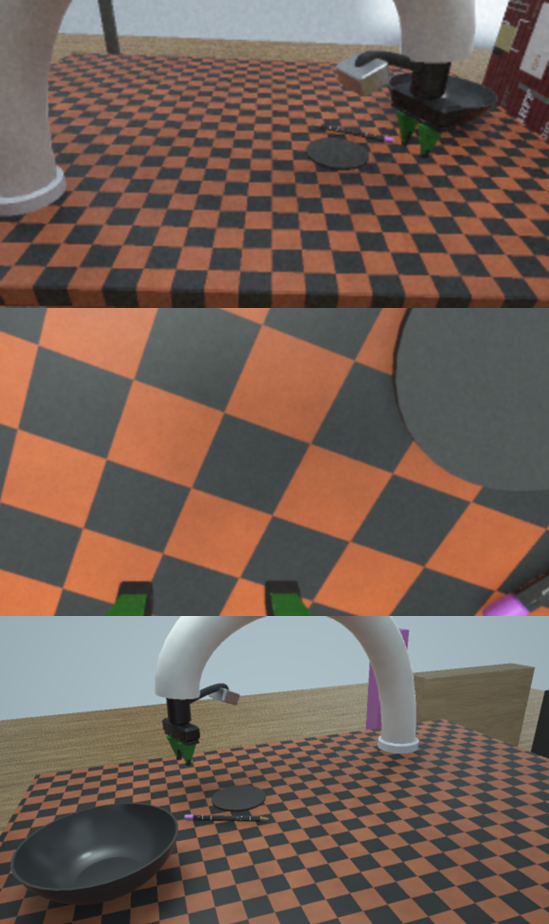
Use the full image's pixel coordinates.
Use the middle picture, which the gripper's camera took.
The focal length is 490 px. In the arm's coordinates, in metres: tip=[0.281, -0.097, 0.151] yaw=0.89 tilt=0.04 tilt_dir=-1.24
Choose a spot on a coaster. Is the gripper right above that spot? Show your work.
Coaster: pixel (528, 340)
Where the gripper would land: (211, 483)
Gap right in the image ≈ 0.096 m
Gap up in the image ≈ 0.052 m
Image right, in the arm's axes = (cos(yaw), sin(yaw)) = (cos(0.89), sin(0.89)) = (0.629, 0.777)
Image up, in the arm's axes = (-sin(yaw), cos(yaw)) = (-0.777, 0.629)
Move = gap right × image right + gap up × image up = 0.096 × (0.629, 0.777) + 0.052 × (-0.777, 0.629) = (0.020, 0.107) m
Target = tip + move = (0.281, -0.097) + (0.020, 0.107) = (0.301, 0.010) m
Distance to move = √(0.020² + 0.107²) = 0.109 m
Lined up (within 0.02 m)? 0.109 ≥ 0.02, so no
